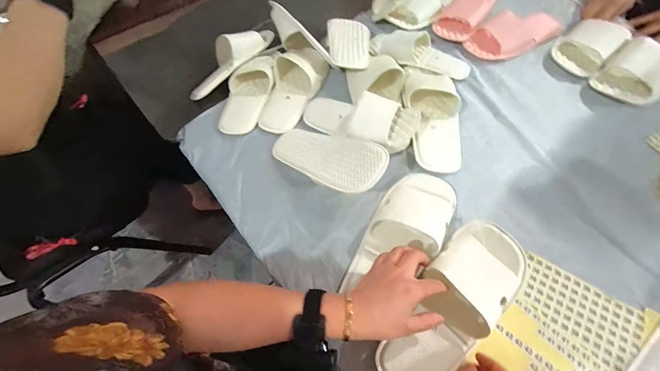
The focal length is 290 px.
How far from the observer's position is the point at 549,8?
0.734 m

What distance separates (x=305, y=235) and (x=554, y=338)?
388 millimetres

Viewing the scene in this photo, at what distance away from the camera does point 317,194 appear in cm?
53.3

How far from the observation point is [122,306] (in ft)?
0.912

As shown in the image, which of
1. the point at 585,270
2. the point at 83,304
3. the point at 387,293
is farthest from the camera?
the point at 585,270

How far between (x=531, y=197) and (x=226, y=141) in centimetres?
58.1

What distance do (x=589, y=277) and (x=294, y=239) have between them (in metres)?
0.462

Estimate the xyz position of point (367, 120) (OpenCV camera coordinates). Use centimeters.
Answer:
(6.7, -11.7, 51.9)

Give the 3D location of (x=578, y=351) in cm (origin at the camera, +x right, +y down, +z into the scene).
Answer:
(34.1, 22.8, 39.7)

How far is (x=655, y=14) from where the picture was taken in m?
0.658

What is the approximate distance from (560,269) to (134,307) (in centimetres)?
56.8

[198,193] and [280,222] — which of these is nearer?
[280,222]

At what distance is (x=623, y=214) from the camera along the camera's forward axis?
0.470 m

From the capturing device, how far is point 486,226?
45.9 cm

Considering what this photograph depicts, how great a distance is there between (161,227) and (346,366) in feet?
3.590

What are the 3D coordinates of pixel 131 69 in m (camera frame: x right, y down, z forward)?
(-0.570, -0.335, 0.833)

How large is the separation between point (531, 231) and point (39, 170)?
1.063 meters

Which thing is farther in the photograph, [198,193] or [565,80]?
[198,193]

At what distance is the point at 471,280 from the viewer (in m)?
0.420

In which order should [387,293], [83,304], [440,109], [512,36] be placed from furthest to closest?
[512,36]
[440,109]
[387,293]
[83,304]

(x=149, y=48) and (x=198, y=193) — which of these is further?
(x=198, y=193)

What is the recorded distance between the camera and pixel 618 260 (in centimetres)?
44.3

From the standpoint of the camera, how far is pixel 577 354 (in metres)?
0.396
